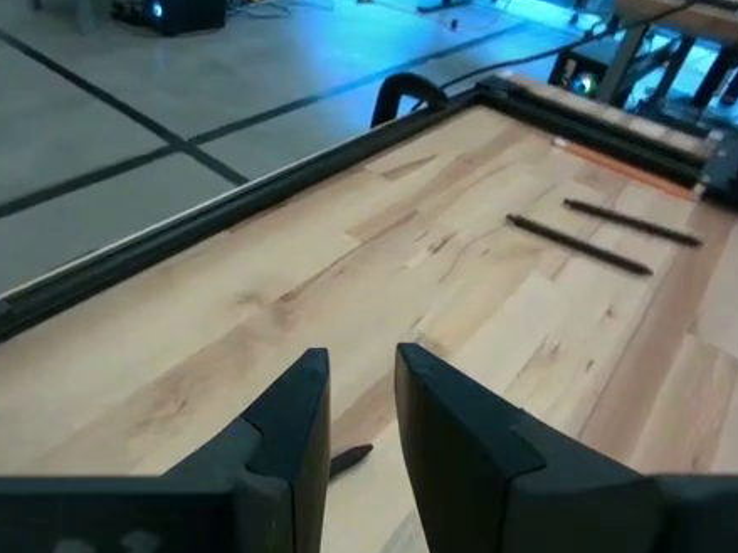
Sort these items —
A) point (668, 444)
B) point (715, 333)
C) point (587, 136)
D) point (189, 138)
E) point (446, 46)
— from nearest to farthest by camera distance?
1. point (668, 444)
2. point (715, 333)
3. point (587, 136)
4. point (189, 138)
5. point (446, 46)

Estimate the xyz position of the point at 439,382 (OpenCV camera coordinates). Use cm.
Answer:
(1.1, 1.7, 8.8)

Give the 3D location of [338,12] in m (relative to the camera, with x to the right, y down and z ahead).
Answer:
(-0.235, -2.005, 4.112)

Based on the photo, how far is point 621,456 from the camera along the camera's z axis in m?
0.381

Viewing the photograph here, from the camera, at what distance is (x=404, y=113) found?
76.8 centimetres

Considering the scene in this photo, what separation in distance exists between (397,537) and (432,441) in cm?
25.2

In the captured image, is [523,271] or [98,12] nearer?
[523,271]

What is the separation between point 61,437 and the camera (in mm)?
303

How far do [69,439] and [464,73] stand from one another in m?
3.578

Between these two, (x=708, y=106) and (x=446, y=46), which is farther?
(x=446, y=46)

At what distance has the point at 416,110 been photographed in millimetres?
746

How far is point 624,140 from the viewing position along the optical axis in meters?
0.783

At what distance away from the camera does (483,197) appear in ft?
2.019

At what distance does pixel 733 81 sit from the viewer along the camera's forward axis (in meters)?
3.454

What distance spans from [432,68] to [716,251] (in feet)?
10.264

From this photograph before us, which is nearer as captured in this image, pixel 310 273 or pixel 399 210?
pixel 310 273

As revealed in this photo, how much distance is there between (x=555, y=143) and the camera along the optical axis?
0.765 meters

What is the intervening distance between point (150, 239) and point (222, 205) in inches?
3.11

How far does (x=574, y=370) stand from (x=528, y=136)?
1.399 ft

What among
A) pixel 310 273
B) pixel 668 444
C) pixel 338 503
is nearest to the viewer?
pixel 338 503

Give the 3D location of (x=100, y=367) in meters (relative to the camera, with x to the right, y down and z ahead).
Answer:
(-0.180, 0.061, 0.346)

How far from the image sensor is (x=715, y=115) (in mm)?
3182

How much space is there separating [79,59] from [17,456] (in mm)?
3059
